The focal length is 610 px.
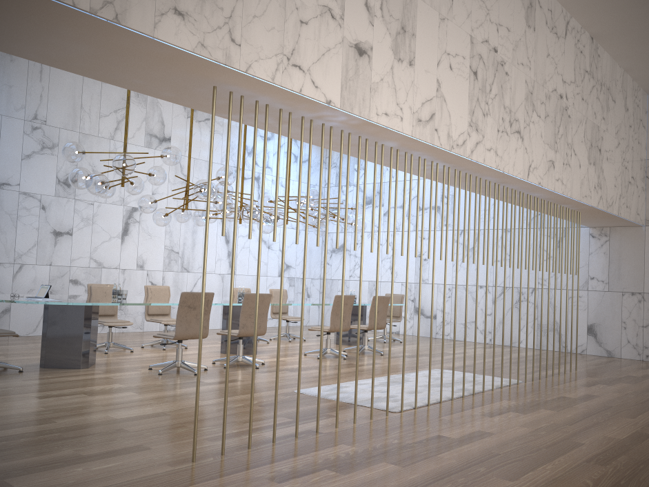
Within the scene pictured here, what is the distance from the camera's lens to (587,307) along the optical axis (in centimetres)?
1197

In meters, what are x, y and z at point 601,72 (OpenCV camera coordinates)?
(4.26, -2.63, 9.42)

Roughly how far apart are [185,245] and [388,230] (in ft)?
27.8

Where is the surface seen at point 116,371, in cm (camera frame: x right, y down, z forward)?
(-250, 154, 735)

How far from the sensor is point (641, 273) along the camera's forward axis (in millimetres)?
11375

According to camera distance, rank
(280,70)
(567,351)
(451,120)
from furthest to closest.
1. (567,351)
2. (451,120)
3. (280,70)

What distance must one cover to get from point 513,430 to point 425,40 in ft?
11.6

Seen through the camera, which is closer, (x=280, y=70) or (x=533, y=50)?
(x=280, y=70)

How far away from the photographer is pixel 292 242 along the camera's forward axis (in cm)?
1575

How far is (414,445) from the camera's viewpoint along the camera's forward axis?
4.56 meters

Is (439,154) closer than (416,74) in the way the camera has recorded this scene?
No

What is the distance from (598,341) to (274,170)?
830cm

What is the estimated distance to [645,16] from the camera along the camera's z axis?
8360mm

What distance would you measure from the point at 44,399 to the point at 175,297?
3948 millimetres

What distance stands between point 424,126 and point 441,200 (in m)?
8.96

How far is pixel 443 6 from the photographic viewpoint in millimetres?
5791

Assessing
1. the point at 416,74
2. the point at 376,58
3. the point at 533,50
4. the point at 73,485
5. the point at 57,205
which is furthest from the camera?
the point at 57,205

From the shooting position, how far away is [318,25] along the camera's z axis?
175 inches

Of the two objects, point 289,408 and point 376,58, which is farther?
point 289,408

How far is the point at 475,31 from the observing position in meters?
6.28

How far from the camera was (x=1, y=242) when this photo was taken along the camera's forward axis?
10381 mm

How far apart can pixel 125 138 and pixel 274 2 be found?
4766 millimetres

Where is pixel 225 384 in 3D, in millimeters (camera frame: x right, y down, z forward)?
(-665, 951, 4121)
